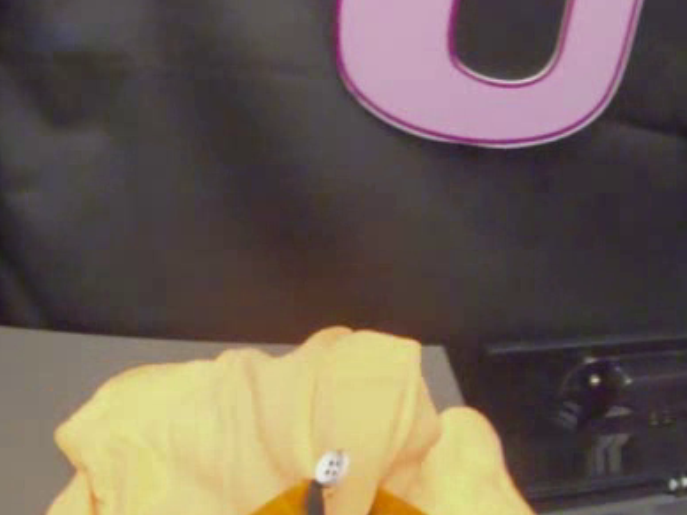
closest between the knob near (588, 390) and the point at (487, 261) ... The knob near (588, 390).
distance from camera to the point at (654, 218) ... 0.62 m.
distance to the point at (356, 241) minus distance to the point at (107, 16) ... 0.16 m.
